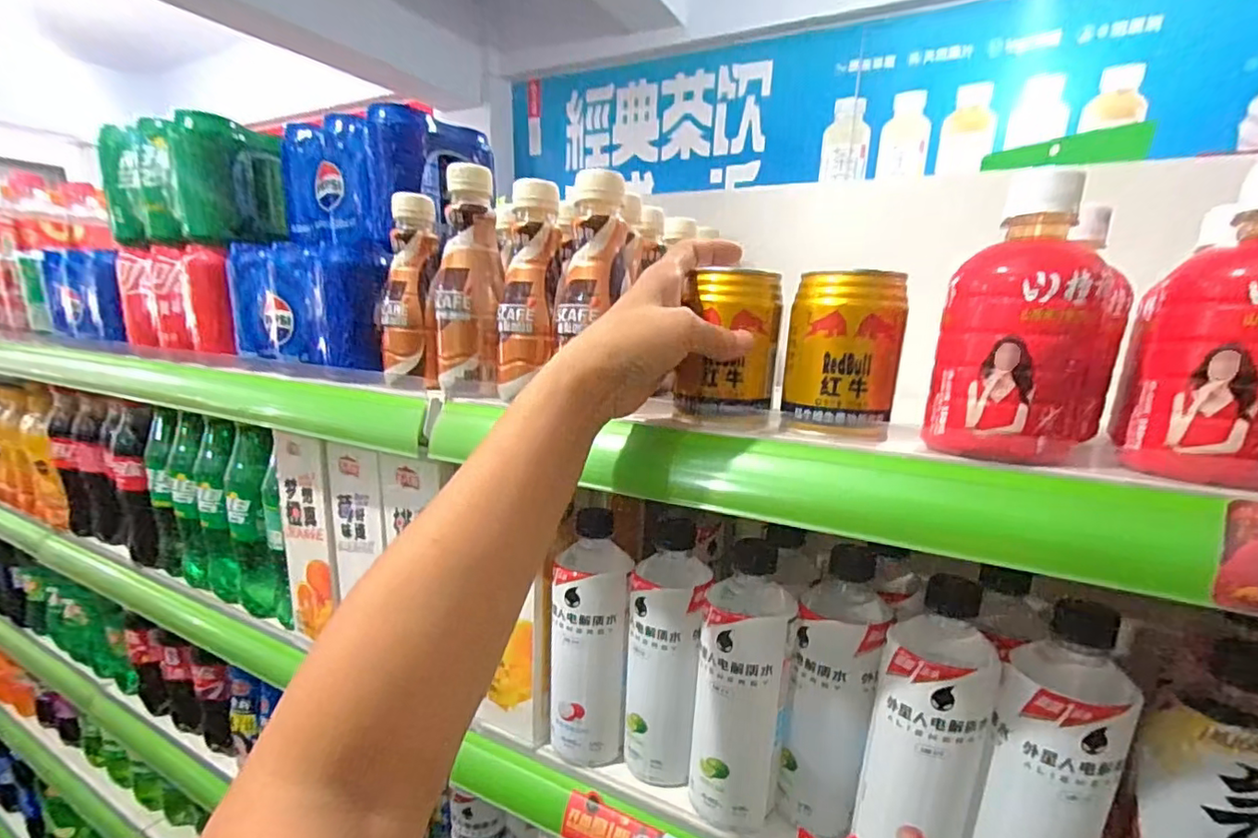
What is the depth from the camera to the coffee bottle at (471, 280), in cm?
44.8
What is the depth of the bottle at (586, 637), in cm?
48.6
